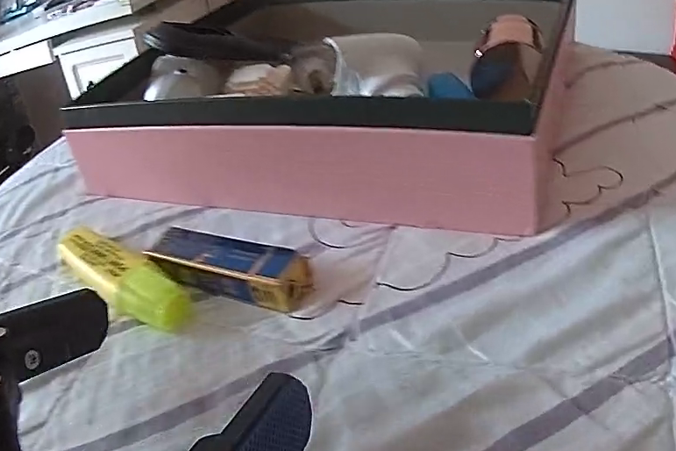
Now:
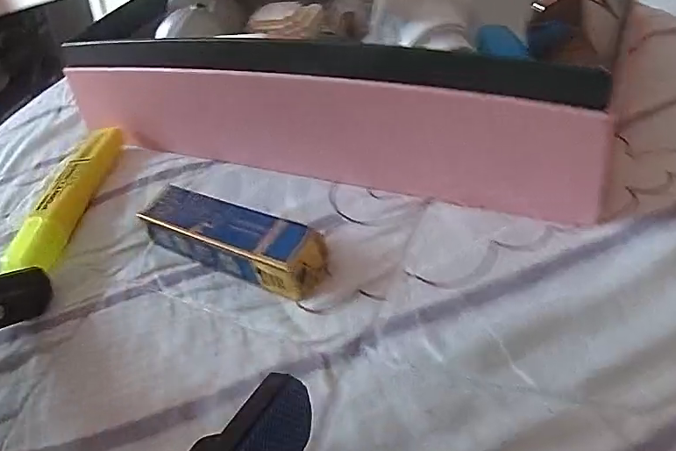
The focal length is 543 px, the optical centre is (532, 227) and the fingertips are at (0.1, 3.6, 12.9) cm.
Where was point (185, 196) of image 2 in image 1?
[185, 235]
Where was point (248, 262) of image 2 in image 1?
[244, 283]
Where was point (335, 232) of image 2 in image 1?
[317, 255]
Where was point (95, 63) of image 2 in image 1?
[91, 125]
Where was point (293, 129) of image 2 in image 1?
[274, 173]
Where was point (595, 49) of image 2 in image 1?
[531, 86]
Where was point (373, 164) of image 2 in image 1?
[343, 199]
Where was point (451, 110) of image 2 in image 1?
[406, 147]
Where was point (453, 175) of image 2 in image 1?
[413, 203]
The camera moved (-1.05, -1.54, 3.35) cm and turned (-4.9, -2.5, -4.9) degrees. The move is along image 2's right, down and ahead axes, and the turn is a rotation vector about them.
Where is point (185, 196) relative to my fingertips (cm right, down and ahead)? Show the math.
Match in image 1: (185, 235)
Lens distortion: large, but it mostly cancels out here
Without the rotation = (185, 235) rotated by (4.9, 2.5, 4.9) degrees = (218, 161)
Shift in y = 161 - 196 = -35 px
Pixels from centre = 161 - 227 = -66 px
Depth = (focal length × move down - pixels from centre × move ahead) / shift = (543 × (-1.54) - (-66) × 3.35) / (-35) = (-836.22 - (-221.1)) / (-35) = -615.12 / (-35) = 17.6 cm
Right of the camera ≈ -13.3 cm
Down from the camera ≈ -1.2 cm
From the fingertips = (right, down, depth) - fingertips = (-13.3, -1.2, 17.6) - (0.1, 3.6, 12.9) = (-13.4, -4.8, 4.7) cm
Between the fingers? no
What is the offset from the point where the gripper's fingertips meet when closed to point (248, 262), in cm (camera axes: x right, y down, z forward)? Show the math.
Match in image 1: (244, 283)
Lens distortion: large, but it mostly cancels out here
Without the rotation = (244, 283) rotated by (4.9, 2.5, 4.9) degrees = (273, 213)
Shift in y = 213 - 262 = -49 px
Pixels from centre = 213 - 227 = -14 px
Depth = (focal length × move down - pixels from centre × move ahead) / shift = (543 × (-1.54) - (-14) × 3.35) / (-49) = (-836.22 - (-46.9)) / (-49) = -789.32 / (-49) = 16.1 cm
Right of the camera ≈ -9.4 cm
Down from the camera ≈ 1.2 cm
From the fingertips = (right, down, depth) - fingertips = (-9.4, 1.2, 16.1) - (0.1, 3.6, 12.9) = (-9.5, -2.4, 3.2) cm
Between the fingers? no
